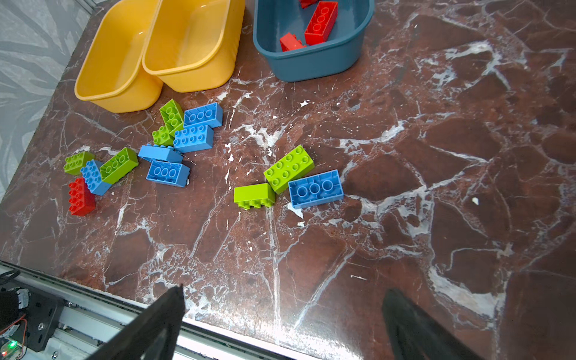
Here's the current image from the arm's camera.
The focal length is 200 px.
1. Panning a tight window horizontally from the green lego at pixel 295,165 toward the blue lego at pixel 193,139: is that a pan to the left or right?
left
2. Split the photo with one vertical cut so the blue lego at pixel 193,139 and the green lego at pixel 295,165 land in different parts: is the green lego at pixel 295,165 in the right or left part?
right
